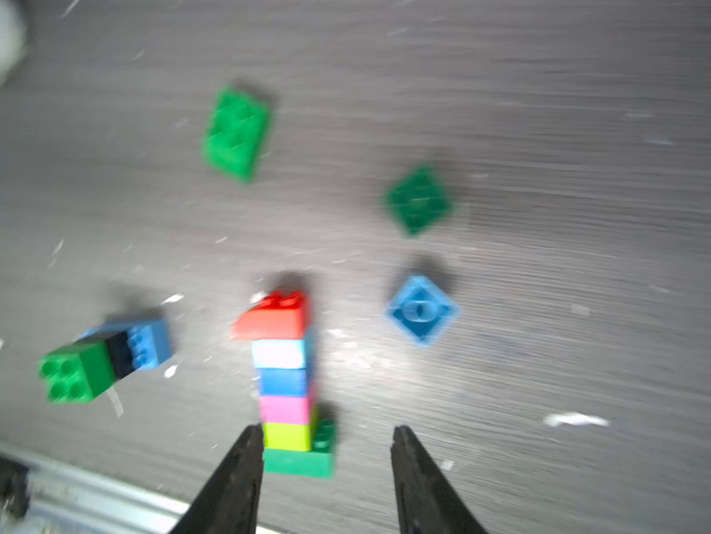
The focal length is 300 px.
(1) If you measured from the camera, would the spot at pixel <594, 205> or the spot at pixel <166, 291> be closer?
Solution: the spot at pixel <594, 205>
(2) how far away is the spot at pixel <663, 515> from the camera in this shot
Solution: about 21.7 cm
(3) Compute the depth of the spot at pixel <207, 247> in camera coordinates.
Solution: about 22.5 cm
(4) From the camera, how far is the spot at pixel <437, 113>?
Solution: about 19.3 cm
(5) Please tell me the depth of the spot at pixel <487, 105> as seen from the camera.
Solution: about 18.9 cm
